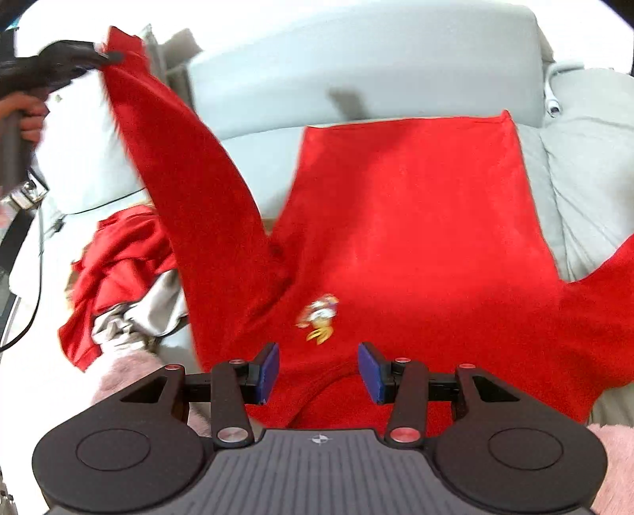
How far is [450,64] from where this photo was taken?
1.327ft

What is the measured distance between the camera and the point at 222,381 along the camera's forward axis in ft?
0.264

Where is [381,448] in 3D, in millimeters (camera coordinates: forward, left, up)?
(52, -13, -34)

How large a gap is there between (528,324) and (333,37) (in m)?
0.609

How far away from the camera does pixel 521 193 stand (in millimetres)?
305

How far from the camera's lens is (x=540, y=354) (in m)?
0.198

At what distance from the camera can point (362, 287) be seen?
0.995 feet

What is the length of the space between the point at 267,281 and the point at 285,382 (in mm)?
109

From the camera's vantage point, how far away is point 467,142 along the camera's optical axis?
15.21 inches

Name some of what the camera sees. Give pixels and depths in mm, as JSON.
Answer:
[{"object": "red sweatshirt", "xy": [412, 222], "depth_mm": 338}, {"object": "grey sofa", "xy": [356, 63], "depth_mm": 474}]

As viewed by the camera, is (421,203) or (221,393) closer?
(221,393)

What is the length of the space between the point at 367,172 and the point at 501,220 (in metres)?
0.209

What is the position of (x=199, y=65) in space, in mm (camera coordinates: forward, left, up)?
(586, 312, 580)

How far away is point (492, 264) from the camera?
0.882 feet

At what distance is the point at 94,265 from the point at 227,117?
557 mm

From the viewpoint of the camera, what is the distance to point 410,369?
8.8cm

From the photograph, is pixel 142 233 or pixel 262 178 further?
pixel 262 178

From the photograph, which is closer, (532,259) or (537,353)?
(537,353)
